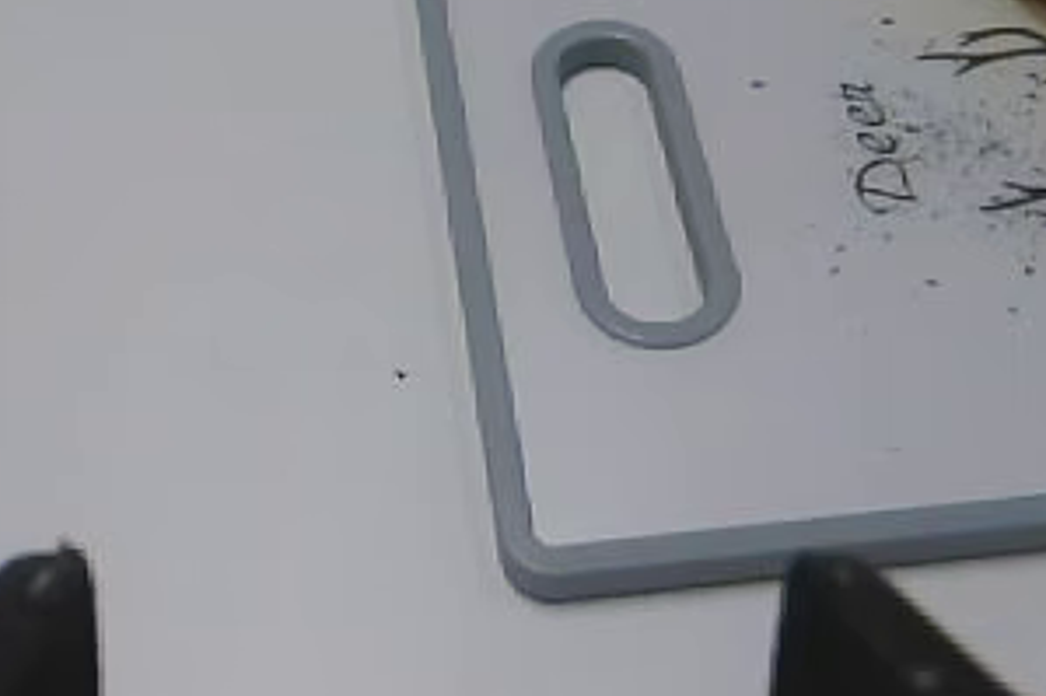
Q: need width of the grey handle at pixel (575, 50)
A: The grey handle at pixel (575, 50): about 4.1 cm.
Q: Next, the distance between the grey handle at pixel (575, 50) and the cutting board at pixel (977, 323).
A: About 13.3 cm.
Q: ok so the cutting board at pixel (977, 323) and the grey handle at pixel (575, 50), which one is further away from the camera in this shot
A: I think the grey handle.
